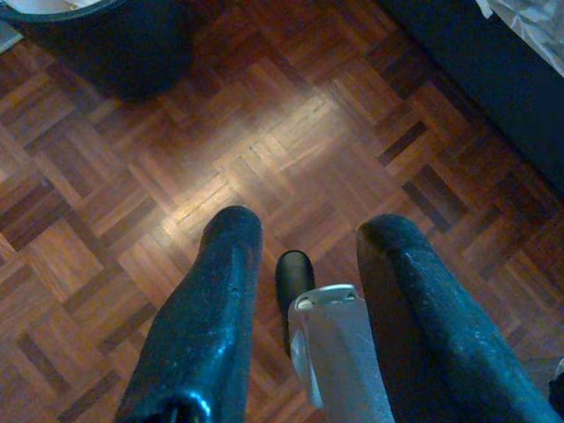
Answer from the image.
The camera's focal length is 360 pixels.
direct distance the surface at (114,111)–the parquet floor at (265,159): 30.6 centimetres
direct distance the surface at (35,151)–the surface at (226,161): 36.1 centimetres
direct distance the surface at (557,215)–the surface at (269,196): 57.5 centimetres
